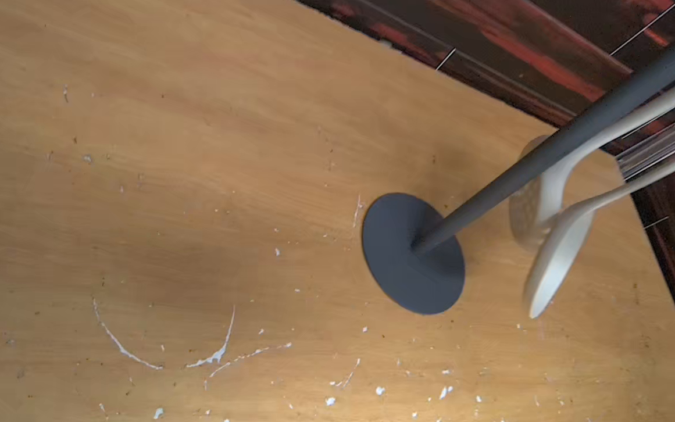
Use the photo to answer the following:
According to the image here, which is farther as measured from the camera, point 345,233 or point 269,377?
point 345,233

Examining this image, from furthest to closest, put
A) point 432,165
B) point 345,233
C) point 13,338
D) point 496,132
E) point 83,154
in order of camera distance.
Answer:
point 496,132
point 432,165
point 345,233
point 83,154
point 13,338

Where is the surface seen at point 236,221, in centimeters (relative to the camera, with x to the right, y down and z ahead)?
(-8.9, 1.0, 36.1)

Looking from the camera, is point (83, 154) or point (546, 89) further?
point (546, 89)

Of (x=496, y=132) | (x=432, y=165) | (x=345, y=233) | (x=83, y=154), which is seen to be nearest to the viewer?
(x=83, y=154)

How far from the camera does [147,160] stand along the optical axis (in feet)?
1.150

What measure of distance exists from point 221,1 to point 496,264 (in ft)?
1.472

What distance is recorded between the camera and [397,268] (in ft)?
1.350

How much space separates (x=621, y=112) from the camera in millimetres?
254

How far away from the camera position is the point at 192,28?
17.34 inches

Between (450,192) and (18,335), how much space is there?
444 millimetres

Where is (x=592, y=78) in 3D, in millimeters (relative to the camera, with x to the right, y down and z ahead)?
(437, -210, 647)

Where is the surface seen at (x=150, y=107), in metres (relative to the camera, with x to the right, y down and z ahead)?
(-0.169, -0.088, 0.376)

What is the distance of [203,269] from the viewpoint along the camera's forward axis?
1.073 feet

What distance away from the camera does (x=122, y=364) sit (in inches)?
10.82

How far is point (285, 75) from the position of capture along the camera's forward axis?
47.2cm

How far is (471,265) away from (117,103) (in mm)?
403

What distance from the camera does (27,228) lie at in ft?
0.950

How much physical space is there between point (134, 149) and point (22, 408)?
0.629ft

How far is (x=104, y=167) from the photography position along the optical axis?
0.332 m

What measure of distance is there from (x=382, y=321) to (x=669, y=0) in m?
0.587

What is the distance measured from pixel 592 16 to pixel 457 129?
0.799 feet

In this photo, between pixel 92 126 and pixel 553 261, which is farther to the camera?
pixel 92 126
